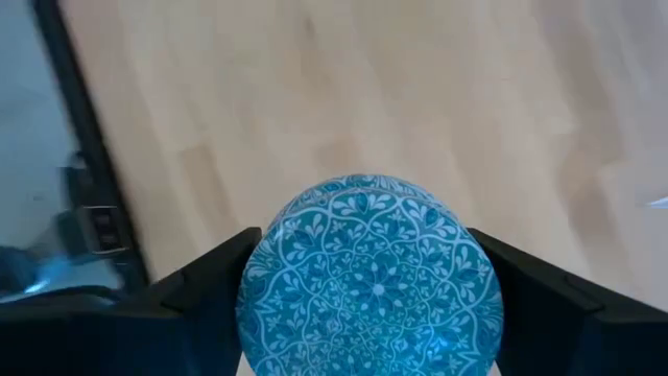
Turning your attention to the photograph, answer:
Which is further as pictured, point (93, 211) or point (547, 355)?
point (93, 211)

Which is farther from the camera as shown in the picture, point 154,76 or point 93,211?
point 154,76

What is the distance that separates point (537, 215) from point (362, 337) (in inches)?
13.92

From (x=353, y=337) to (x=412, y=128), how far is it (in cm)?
30.8

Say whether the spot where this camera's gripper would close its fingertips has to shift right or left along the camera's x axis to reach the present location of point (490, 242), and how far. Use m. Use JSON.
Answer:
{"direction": "right", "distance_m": 0.033}

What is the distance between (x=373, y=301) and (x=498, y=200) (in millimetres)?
329

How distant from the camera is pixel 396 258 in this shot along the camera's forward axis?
73 mm

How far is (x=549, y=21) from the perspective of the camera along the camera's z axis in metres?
0.372

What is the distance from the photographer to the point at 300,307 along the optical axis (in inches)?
2.93

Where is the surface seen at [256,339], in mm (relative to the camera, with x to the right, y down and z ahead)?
(-17, 34, 76)

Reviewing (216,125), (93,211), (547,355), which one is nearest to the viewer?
(547,355)

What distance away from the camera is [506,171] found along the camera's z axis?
360mm

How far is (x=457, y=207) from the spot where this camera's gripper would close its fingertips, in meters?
0.274

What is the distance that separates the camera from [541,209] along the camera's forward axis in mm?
359

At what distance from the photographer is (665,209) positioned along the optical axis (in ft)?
1.199

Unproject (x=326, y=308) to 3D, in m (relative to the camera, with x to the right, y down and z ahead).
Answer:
(-0.001, 0.026, 0.074)

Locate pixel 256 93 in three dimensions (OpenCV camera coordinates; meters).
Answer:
(-0.079, -0.098, 0.352)

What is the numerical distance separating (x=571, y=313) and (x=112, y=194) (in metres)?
0.379

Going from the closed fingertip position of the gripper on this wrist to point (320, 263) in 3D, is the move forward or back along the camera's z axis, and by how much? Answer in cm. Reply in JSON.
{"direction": "back", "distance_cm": 3.5}

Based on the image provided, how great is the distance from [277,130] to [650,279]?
428mm

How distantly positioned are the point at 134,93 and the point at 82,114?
5.4 centimetres

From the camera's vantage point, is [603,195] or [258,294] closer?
[258,294]

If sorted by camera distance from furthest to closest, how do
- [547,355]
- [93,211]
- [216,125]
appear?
[216,125]
[93,211]
[547,355]

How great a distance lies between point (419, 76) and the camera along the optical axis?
0.361 m

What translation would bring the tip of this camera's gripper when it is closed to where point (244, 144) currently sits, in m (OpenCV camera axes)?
(-0.101, -0.063, 0.239)

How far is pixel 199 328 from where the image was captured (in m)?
0.064

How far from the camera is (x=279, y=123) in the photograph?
1.152 feet
